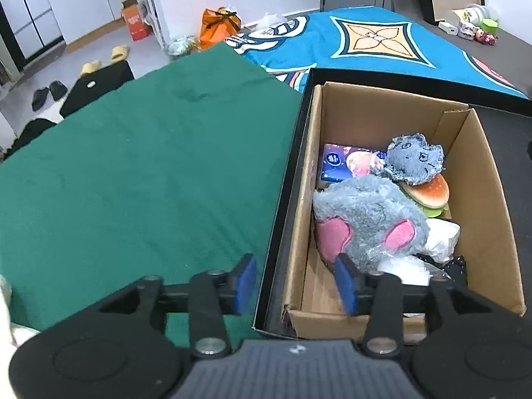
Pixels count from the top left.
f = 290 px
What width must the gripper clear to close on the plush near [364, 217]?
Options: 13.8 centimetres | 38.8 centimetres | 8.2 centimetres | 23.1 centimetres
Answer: 8.2 centimetres
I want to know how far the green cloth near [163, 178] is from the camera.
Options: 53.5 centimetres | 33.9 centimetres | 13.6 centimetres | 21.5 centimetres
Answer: 33.9 centimetres
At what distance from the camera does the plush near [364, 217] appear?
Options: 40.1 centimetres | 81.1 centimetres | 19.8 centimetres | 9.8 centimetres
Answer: 19.8 centimetres
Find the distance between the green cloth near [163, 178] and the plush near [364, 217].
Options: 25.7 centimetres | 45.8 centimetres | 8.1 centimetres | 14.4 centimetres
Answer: 25.7 centimetres
